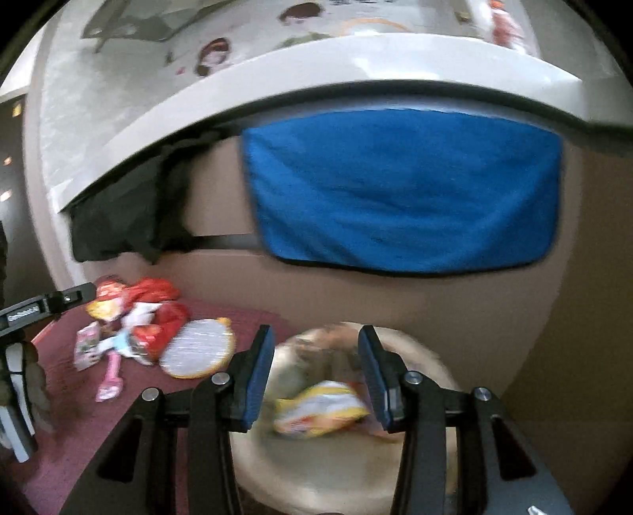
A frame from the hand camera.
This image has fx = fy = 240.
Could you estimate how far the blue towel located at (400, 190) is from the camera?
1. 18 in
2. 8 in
2
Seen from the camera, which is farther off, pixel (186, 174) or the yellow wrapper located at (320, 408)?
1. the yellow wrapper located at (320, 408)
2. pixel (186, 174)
2
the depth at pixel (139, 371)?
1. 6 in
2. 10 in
2
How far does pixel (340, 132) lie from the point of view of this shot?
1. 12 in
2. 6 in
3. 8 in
3
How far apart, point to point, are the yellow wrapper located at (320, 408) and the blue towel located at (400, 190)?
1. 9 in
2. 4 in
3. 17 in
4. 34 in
1
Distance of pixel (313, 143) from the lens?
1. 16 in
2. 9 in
2
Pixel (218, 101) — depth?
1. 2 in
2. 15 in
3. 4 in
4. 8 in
4
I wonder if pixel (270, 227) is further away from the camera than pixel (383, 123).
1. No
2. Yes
2
